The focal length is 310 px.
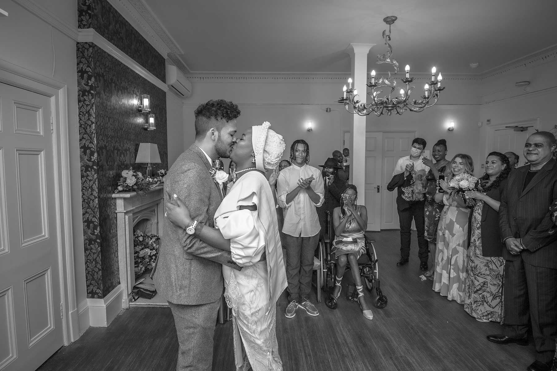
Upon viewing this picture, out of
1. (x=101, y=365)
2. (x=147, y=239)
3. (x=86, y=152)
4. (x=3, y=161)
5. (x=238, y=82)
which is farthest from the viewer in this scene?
(x=238, y=82)

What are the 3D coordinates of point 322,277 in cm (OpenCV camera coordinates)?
(50, 105, 353)

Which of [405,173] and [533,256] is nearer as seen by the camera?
[533,256]

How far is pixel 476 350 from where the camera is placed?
2.51 meters

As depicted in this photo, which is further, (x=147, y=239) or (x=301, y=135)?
(x=301, y=135)

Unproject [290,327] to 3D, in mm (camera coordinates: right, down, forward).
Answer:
(116, 1341, 2914)

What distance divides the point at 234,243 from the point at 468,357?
2331mm

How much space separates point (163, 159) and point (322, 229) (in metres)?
2.84

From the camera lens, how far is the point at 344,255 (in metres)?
3.24

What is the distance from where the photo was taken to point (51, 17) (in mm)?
2334

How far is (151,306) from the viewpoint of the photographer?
10.9 ft

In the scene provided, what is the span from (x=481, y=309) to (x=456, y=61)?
4.65 meters

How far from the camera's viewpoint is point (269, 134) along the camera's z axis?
1635mm

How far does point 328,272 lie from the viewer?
3660 mm

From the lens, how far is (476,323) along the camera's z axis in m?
2.95

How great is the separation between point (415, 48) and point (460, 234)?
3.27 m

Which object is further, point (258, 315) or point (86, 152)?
point (86, 152)

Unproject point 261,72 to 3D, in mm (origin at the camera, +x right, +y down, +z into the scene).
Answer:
(-344, -2353, 6414)

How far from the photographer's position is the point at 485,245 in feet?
9.29

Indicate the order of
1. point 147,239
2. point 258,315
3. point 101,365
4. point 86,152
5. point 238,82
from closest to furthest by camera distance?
point 258,315
point 101,365
point 86,152
point 147,239
point 238,82

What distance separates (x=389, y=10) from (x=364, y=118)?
57.0 inches

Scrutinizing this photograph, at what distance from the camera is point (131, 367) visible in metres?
2.32

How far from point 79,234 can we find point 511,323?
3.81 metres
